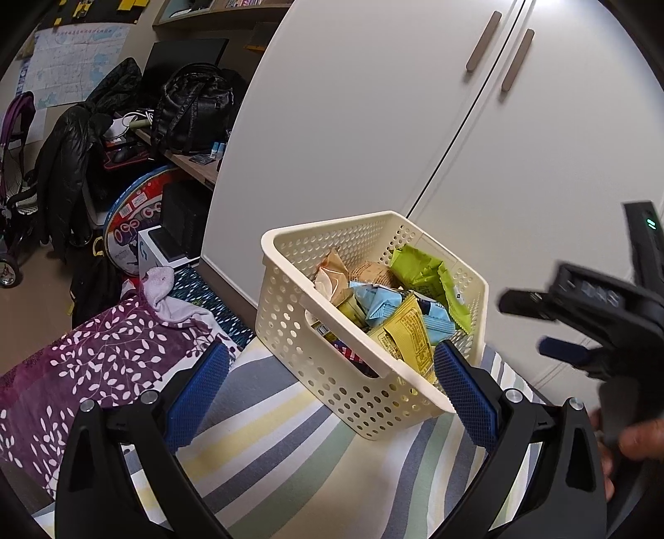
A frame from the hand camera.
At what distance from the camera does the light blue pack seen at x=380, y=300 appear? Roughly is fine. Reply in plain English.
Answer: About 19 cm from the camera.
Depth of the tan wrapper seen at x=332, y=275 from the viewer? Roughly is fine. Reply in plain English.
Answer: The depth is 28 cm.
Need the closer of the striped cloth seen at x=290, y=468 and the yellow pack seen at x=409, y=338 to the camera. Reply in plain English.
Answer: The striped cloth, it seems.
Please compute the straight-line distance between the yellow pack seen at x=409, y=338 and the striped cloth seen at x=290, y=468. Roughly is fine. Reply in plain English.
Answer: I'd say 12 cm.
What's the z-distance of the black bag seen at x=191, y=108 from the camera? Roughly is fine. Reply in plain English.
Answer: Around 60 cm.
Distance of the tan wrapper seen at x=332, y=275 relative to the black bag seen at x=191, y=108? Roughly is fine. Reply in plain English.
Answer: Looks like 76 cm.
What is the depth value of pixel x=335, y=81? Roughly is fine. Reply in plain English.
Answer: 37 cm or so.
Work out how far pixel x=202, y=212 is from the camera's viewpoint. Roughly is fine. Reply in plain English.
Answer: Maybe 66 cm.
